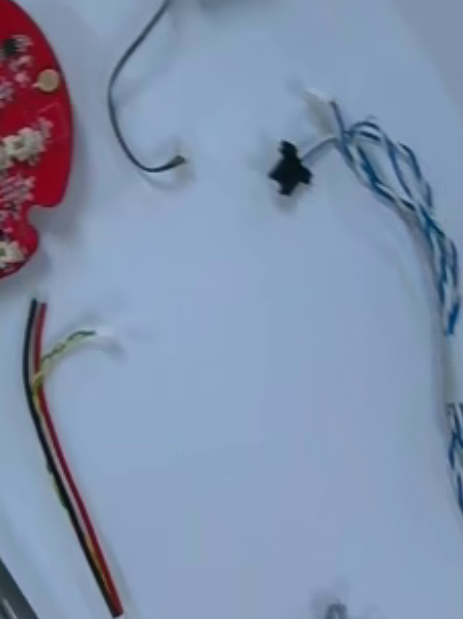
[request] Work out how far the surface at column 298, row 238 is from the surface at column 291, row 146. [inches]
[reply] 1.0in.
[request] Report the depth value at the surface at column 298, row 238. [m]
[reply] 0.245m.
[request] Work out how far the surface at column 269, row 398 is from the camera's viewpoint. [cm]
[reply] 24.3cm.
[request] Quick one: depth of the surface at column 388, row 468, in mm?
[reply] 241mm.
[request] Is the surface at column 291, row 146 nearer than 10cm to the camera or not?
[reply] No.
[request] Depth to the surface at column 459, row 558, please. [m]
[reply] 0.239m.
